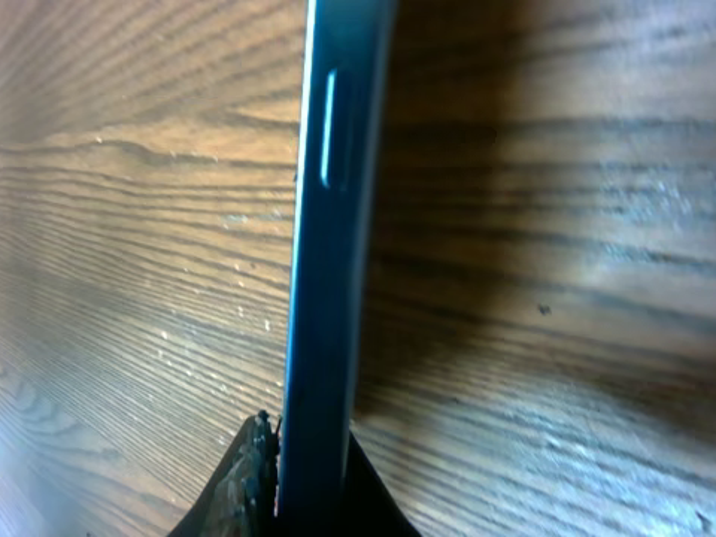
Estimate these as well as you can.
Input: Tell me how far into the scene the spot at pixel (148, 440) sits, measured from the camera. I need it in centimeters.
Output: 22 cm
Input: What's the z-distance of the spot at pixel (143, 504) from the camera, in centimeters?
Output: 24 cm
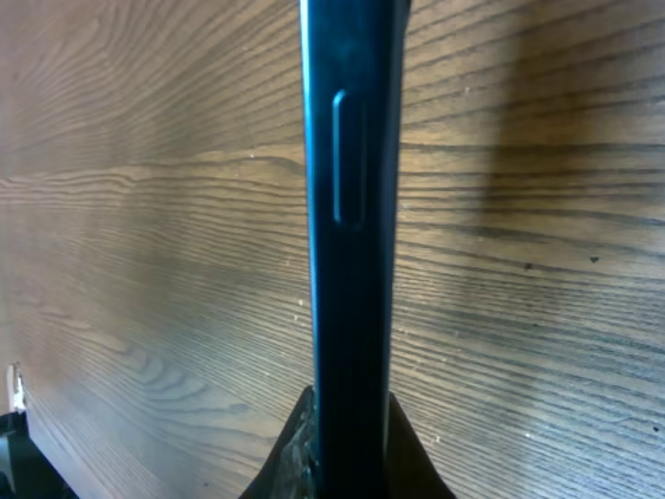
Input: Tell me how far into the scene the spot at pixel (541, 264) sits, measured from the camera. I need it in centimeters.
Output: 16 cm
Input: What's the z-distance of the spot at pixel (281, 68) from the camera, in centimeters?
Output: 23 cm
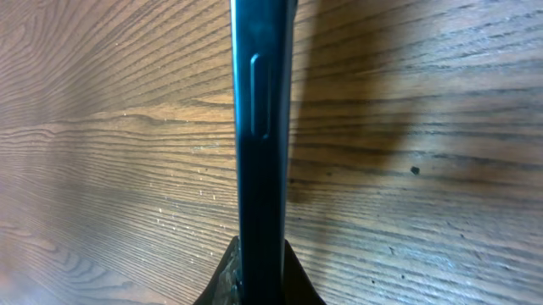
Input: Tell me how far into the scene the spot at pixel (314, 189) sits, measured from the camera. I need it in centimeters.
Output: 15 cm
Input: What's the z-distance of the spot at pixel (499, 130) from the camera, in centimeters?
Output: 10 cm
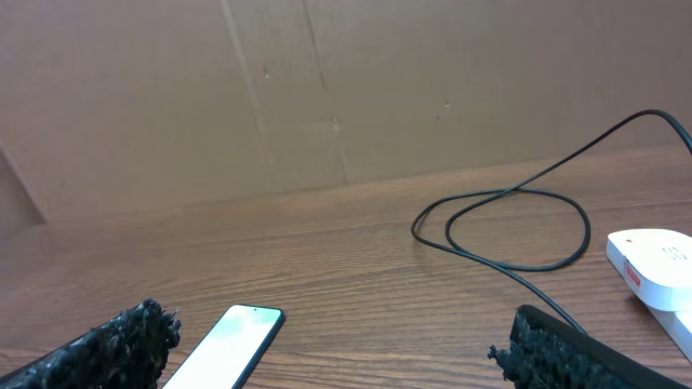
Input: Tell me how far into the scene the spot at pixel (132, 138) sits, measured from the camera. I need it in centimeters.
Output: 72 cm
Input: What's the z-distance of the spot at pixel (541, 349) from the camera, in centimeters?
Output: 8 cm
